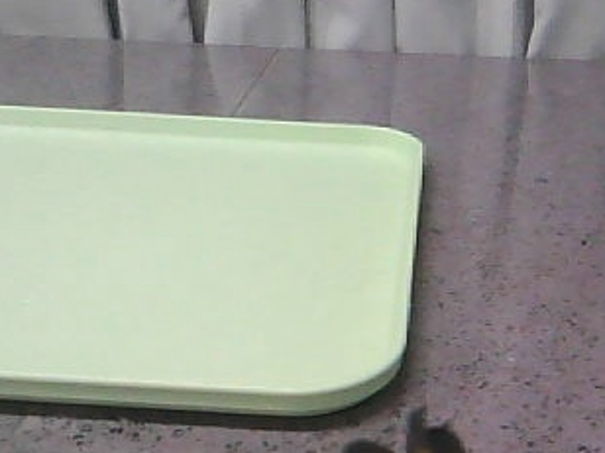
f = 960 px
Let me know the depth of pixel 287,204.
[A] 444 mm
[B] 793 mm
A
Let me know the depth of pixel 240,395.
[A] 281 mm
[B] 153 mm
[C] 518 mm
A
Let me know the depth of pixel 303,395.
[A] 278 mm
[B] 176 mm
A
Let me know the depth of pixel 348,153.
[A] 511 mm
[B] 1008 mm
[C] 1991 mm
[D] 3930 mm
A
Let me know the depth of pixel 329,218.
[A] 126 mm
[B] 430 mm
[C] 232 mm
[D] 68 mm
B
Let me know the depth of pixel 122,59.
[A] 709 mm
[B] 1439 mm
A
Please report the distance between the lens and pixel 550,50.
[A] 427 mm
[B] 719 mm
[C] 253 mm
[D] 1212 mm
B
